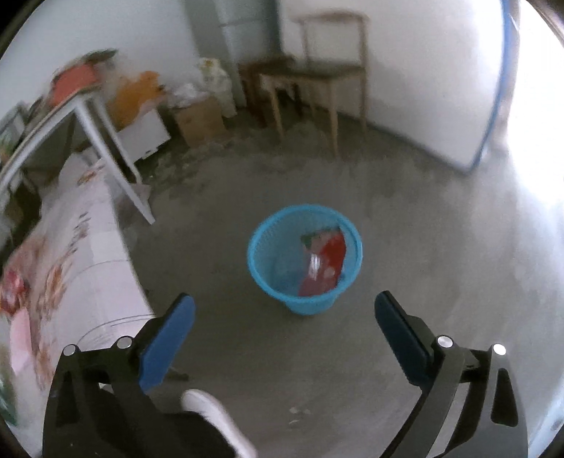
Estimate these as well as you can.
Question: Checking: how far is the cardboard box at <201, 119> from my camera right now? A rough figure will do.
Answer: 1.22 m or so.

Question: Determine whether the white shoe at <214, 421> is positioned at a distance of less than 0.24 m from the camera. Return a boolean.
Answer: false

